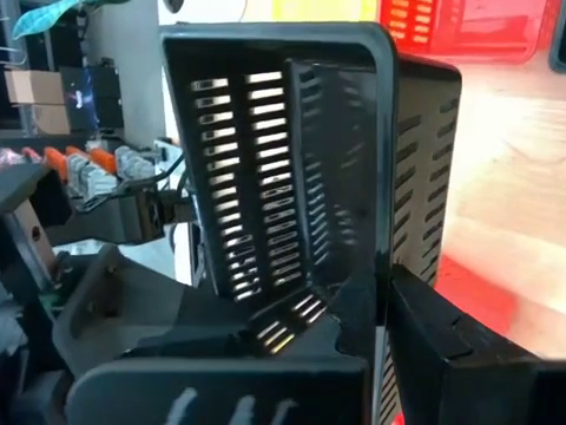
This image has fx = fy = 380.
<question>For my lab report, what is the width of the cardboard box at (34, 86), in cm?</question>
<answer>Roughly 24 cm</answer>
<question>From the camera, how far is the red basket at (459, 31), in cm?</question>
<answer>Roughly 27 cm</answer>
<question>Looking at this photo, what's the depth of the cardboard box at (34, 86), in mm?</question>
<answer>Roughly 2943 mm</answer>
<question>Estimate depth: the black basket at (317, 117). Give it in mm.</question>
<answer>Roughly 176 mm</answer>
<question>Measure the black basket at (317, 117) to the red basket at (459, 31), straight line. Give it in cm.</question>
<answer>Roughly 16 cm</answer>
